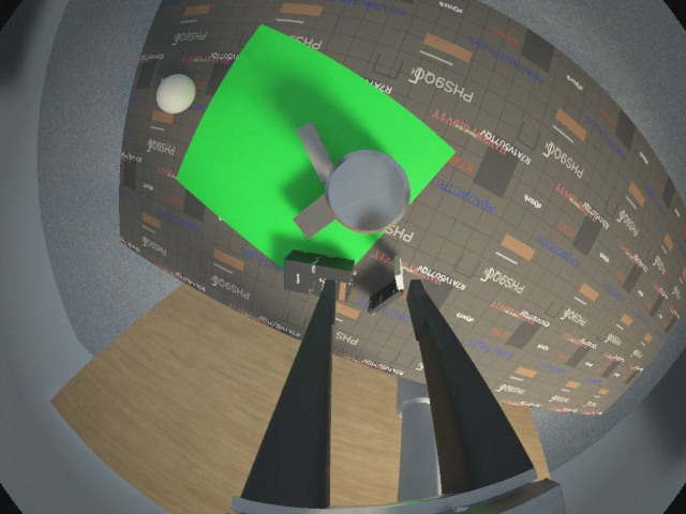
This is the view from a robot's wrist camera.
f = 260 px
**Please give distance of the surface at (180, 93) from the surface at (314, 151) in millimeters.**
209 mm.

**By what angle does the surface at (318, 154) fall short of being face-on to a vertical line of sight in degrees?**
1 deg.

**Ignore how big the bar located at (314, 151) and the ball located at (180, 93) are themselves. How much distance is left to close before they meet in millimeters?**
170 mm.

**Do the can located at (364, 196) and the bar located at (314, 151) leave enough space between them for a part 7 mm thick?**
Yes.

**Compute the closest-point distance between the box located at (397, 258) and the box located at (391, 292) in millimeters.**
11 mm.

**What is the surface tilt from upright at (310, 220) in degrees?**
90 deg.

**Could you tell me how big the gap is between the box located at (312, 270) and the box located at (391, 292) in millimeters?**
29 mm.

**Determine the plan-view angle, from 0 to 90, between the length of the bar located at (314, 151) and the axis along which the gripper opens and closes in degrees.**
65 deg.

